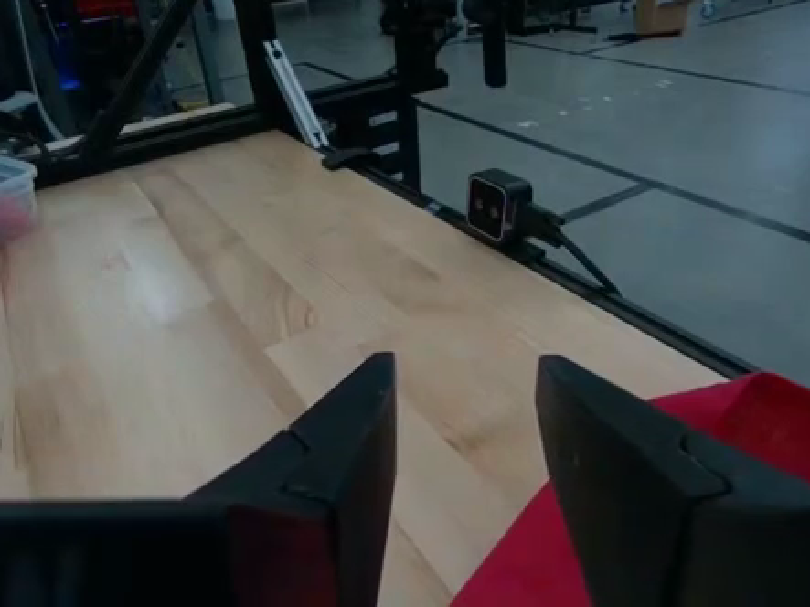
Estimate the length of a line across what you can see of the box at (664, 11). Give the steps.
True span ~ 34.3 cm
Opposite edges: (635, 13), (688, 11)
Apparent span = sqrt((688 - 635)**2 + (13 - 11)**2) = 53 px
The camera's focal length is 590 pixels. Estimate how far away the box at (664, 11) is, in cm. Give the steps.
Distance from the camera = focal length * true span / apparent span = 590 * 34.3 / 53 = 381.8 cm
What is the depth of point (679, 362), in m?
0.341
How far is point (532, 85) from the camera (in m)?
3.357
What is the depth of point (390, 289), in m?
0.429
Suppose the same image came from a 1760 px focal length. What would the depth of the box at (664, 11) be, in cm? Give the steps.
Distance from the camera = focal length * true span / apparent span = 1760 * 34.3 / 53 = 1139.0 cm
